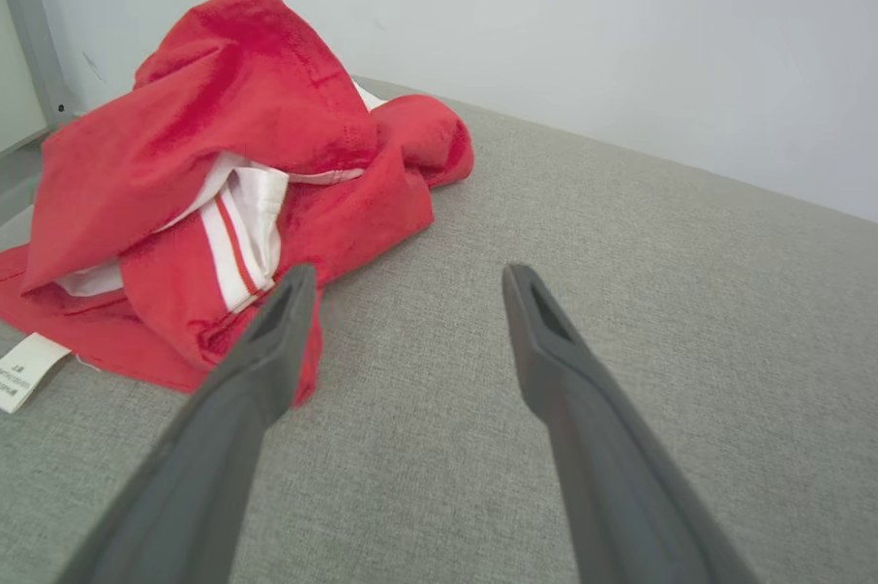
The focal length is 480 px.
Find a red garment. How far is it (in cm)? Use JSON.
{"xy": [243, 91], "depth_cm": 22.5}
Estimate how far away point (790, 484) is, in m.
0.206
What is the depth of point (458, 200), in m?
0.321
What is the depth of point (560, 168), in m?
0.380
